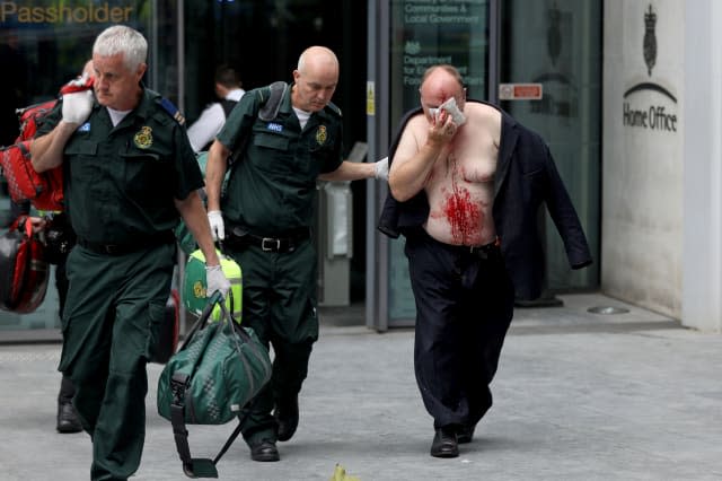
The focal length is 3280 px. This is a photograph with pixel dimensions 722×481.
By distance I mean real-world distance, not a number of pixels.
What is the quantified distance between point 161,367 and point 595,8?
21.0 ft

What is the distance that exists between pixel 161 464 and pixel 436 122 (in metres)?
2.01

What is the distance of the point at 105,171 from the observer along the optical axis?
12234 millimetres

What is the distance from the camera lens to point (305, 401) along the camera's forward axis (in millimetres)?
17328

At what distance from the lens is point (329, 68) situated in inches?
568

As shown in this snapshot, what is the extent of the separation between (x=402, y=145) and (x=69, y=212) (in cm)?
246

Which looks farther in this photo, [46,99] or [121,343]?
[46,99]

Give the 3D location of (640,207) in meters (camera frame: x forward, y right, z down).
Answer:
(23.48, 2.00, -0.24)

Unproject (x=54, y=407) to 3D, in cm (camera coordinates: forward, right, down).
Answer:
(1711, -160, 87)

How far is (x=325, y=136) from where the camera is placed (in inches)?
585

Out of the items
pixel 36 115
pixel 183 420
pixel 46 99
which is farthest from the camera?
pixel 46 99

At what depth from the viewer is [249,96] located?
14.8 m

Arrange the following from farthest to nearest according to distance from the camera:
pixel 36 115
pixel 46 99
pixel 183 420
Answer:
pixel 46 99, pixel 36 115, pixel 183 420

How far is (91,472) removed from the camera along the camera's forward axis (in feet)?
40.6

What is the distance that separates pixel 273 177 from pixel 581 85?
10.4 meters

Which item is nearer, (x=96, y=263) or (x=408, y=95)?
(x=96, y=263)

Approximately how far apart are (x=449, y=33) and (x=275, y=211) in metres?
7.24

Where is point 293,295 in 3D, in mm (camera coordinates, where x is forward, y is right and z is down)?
(14664, -300, 245)

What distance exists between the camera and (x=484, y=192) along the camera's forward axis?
14.6 meters

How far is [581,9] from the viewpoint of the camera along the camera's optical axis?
80.2 ft

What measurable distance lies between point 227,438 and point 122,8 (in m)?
5.62

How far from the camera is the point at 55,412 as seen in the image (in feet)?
55.3
